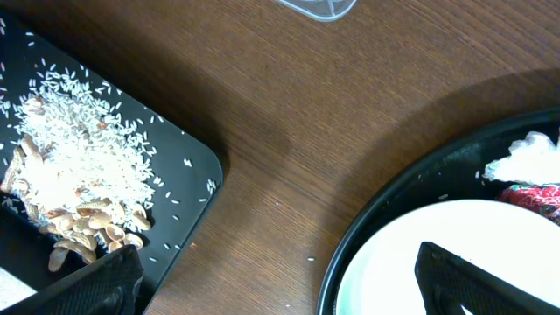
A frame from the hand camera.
Prompt: Turning the image 90 degrees counterclockwise, in which half would the white plate located at column 494, row 233 land, bottom or top?
Response: top

Prompt: Which half of the frame is the worse place to drop a tool that must not touch the part of the tray located at column 30, row 55, left or right?
Response: left

Prompt: If you push the white plate located at column 494, row 233 toward the centre of the photo, on which side of it are you, right or left?
Response: right

